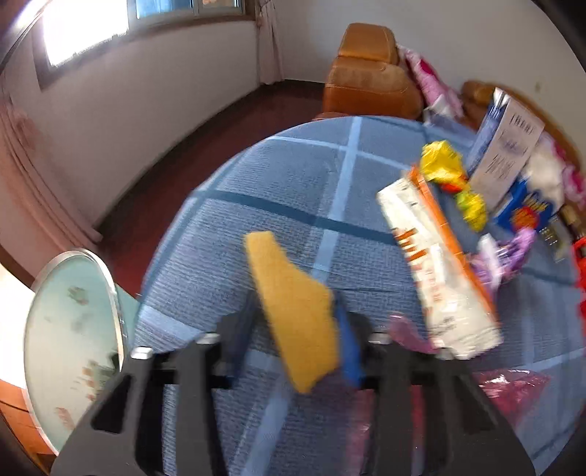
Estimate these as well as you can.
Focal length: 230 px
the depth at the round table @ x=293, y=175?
Looks like 0.193 metres.
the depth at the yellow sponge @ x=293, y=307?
Looks like 0.104 metres.
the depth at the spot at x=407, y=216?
Looks like 0.151 metres.
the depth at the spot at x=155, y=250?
Looks like 0.881 metres.
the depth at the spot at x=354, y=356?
Looks like 0.072 metres.
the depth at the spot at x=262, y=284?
Looks like 0.109 metres.
